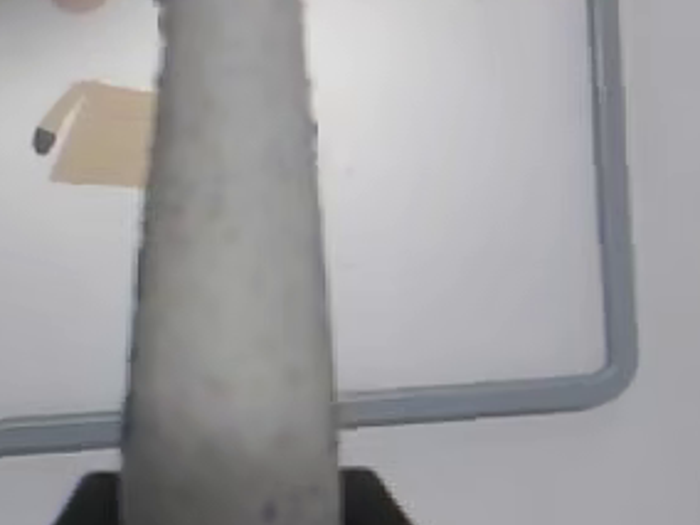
distance from camera to the spot at pixel (85, 304): 11.3 inches
distance from camera to the cutting board at (437, 141): 11.8 inches
distance from camera to the spot at pixel (395, 186): 11.7 inches
distance from camera to the spot at pixel (499, 30): 11.9 inches
distance from camera to the spot at pixel (122, 499): 4.1 inches
distance from camera to the spot at pixel (541, 338): 11.9 inches
